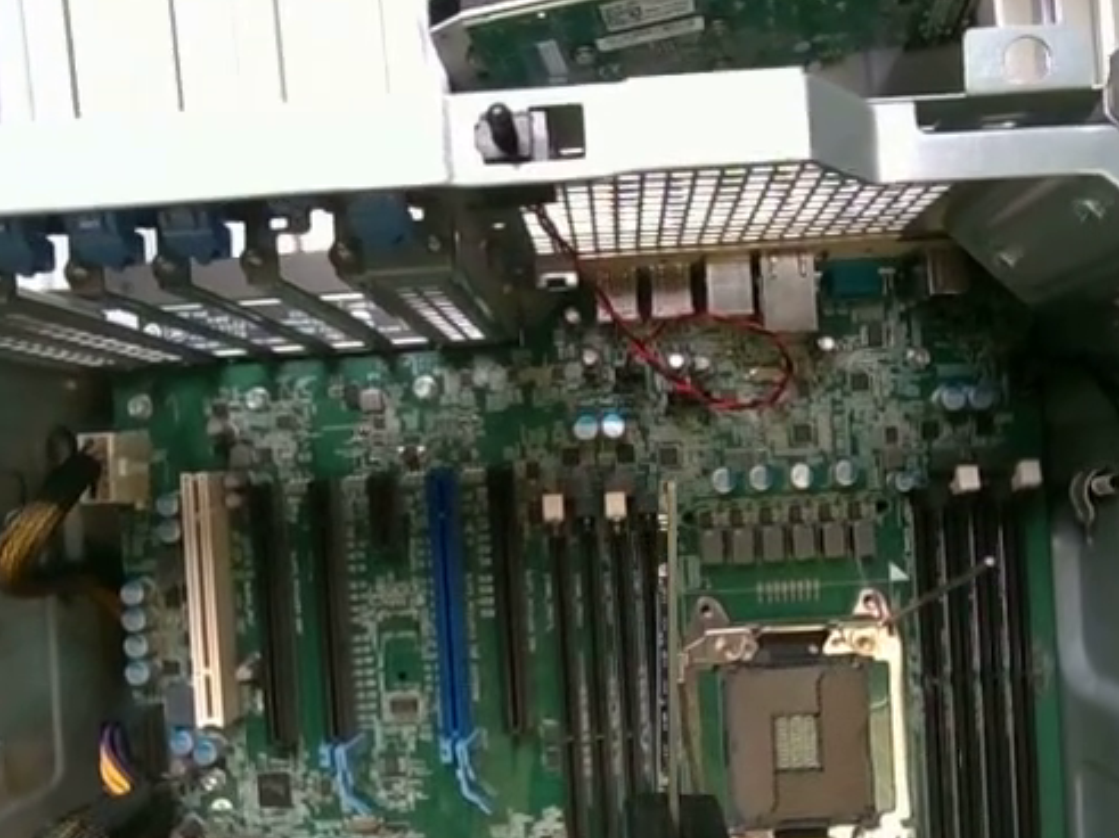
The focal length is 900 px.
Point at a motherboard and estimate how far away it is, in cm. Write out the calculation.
Pixel: (459, 600)
Edge pixels: (127, 668), (1048, 557)
Size in the image = √((1048 − 127)² + (668 − 557)²) = 928 px
Actual size ≈ 31.8 cm
Distance = focal length × actual size ÷ size in the image = 900 × 31.8 ÷ 928 = 30.8 cm
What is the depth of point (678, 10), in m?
0.256
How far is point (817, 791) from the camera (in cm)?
30.8
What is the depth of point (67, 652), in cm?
29.1
